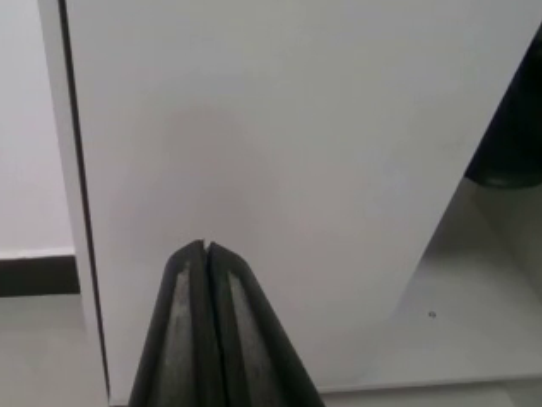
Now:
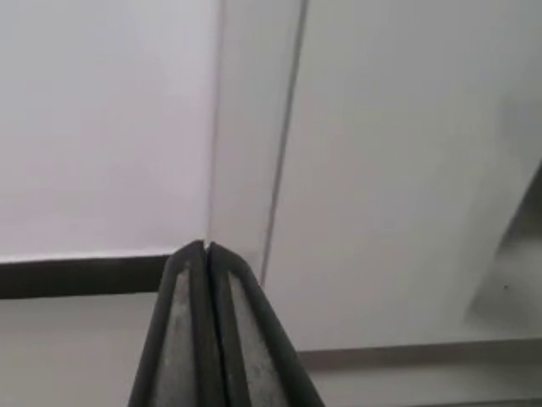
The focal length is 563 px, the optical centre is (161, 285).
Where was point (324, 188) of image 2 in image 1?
[135, 235]
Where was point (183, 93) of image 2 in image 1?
[31, 66]
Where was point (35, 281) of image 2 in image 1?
out of view
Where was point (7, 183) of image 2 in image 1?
out of view
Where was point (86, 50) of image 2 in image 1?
out of view
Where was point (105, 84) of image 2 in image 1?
out of view
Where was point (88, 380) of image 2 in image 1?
out of view
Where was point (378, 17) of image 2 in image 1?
out of view
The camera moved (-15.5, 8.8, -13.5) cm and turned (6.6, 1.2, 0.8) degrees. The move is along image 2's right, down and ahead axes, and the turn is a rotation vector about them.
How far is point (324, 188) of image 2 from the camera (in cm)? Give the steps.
In image 1: (135, 235)
Lens distortion: small
Without the rotation = (135, 235) rotated by (-6.6, -1.2, -0.8) degrees = (123, 300)
Shift in x = 123 − 324 = -201 px
Pixels from centre = 123 − 161 = -38 px
Depth = (focal length × move right − pixels from centre × move ahead) ÷ shift = (563 × (-15.5) − (-38) × (-13.5)) ÷ (-201) = (-8726.5 − 513) ÷ (-201) = -9239.5 ÷ (-201) = 46.0 cm
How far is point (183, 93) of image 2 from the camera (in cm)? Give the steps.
In image 1: (31, 66)
Lens distortion: small
Without the rotation = (31, 66) rotated by (-6.6, -1.2, -0.8) degrees = (21, 139)
Shift in x = 21 − 183 = -162 px
Pixels from centre = 21 − 161 = -140 px
Depth = (focal length × move right − pixels from centre × move ahead) ÷ shift = (563 × (-15.5) − (-140) × (-13.5)) ÷ (-162) = (-8726.5 − 1890) ÷ (-162) = -10616.5 ÷ (-162) = 65.5 cm
